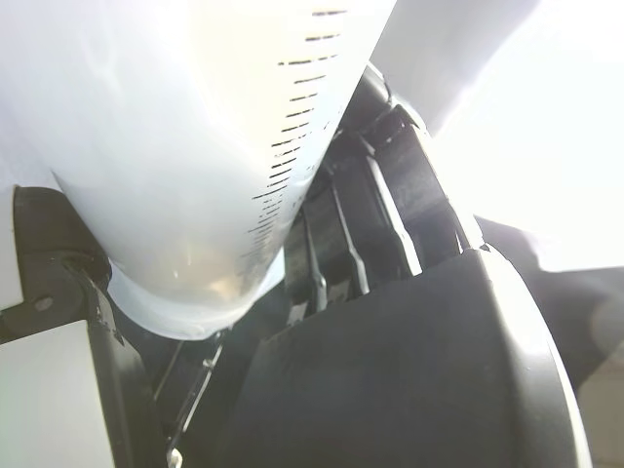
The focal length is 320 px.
The surface at (452, 110) — depth (m)?

0.459

From where this photo was taken, how far away is the surface at (586, 219) (m)?

0.563

Which one is deeper in the image, the surface at (605, 352) or the surface at (433, 92)?

surface at (605, 352)

Guess how far the surface at (518, 218) is from the lens. Answer in m.

0.592

Estimate the distance that separates the surface at (452, 110) and the surface at (518, 218). Answer in m.

0.258

Could you work out the distance between the surface at (433, 92) and the surface at (605, 352) (m)?

0.612

How much distance separates the camera from the surface at (523, 139) (m)?

0.473

how far away is the surface at (586, 219) from the surface at (587, 185)
Answer in m.

0.085

